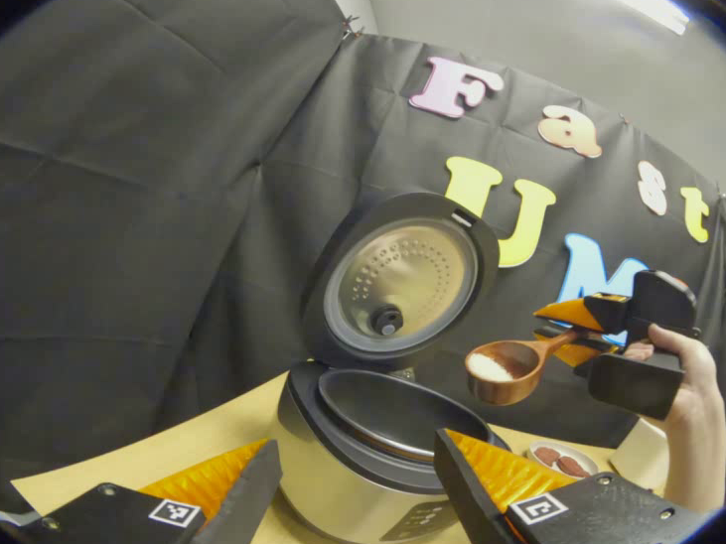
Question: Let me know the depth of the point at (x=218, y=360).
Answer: 86.8 centimeters.

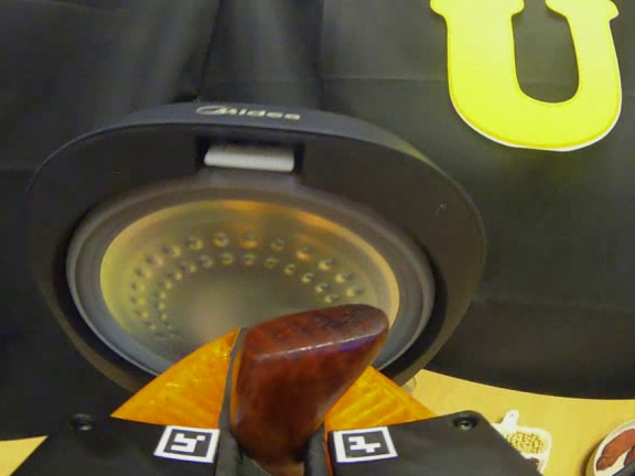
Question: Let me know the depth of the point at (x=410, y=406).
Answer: 9.2 centimeters.

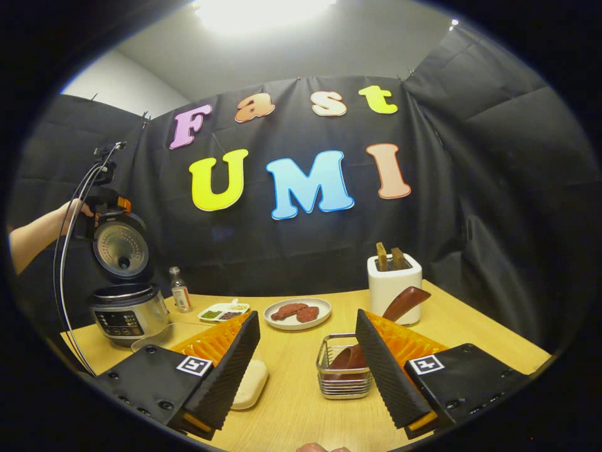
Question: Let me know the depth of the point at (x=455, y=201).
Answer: 74.7 centimeters.

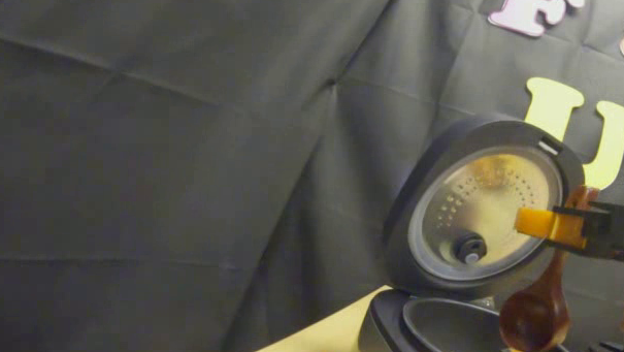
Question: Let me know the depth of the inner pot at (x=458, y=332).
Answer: 35.5 centimeters.

